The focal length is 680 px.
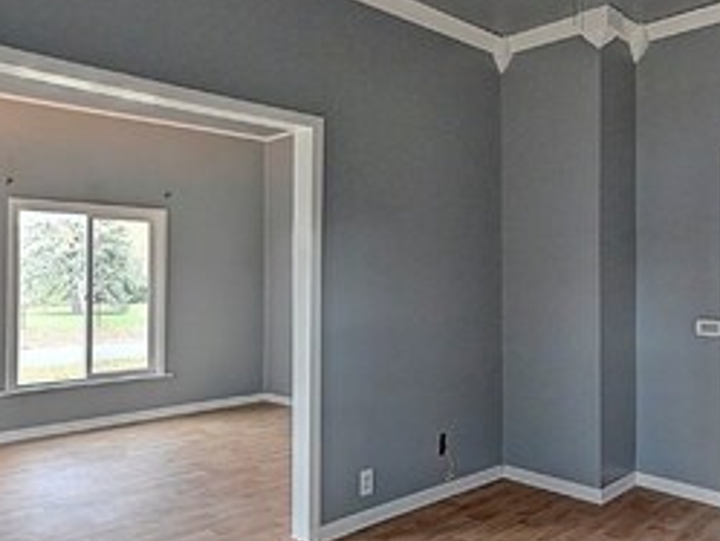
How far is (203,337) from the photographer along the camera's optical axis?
7.21 m

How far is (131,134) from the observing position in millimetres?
6678

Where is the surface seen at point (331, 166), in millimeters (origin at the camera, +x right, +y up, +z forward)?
(-136, 543, 3586)

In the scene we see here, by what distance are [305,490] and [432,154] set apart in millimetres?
2052

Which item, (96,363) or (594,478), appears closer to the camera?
(594,478)

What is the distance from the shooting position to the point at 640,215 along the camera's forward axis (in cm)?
431

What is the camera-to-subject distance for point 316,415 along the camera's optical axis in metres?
3.49

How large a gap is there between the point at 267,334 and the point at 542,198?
4.16 m

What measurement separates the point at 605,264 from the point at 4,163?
4938mm

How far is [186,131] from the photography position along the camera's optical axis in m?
7.02

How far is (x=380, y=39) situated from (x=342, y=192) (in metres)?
0.93

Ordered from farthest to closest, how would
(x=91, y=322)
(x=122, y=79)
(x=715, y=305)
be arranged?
1. (x=91, y=322)
2. (x=715, y=305)
3. (x=122, y=79)

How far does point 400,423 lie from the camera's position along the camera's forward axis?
3.90 m

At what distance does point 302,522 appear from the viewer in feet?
11.4

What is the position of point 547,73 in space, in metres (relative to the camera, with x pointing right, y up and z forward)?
(1.21, 1.25, 4.31)

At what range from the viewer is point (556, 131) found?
168 inches

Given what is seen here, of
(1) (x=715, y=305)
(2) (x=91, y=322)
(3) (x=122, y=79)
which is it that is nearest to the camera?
(3) (x=122, y=79)

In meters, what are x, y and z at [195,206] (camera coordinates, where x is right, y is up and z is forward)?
(-1.67, 0.66, 7.17)

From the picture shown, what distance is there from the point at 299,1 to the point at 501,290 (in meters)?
2.24

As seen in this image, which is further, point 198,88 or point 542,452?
point 542,452

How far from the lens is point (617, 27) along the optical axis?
4080 mm

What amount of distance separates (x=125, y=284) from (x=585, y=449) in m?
4.61
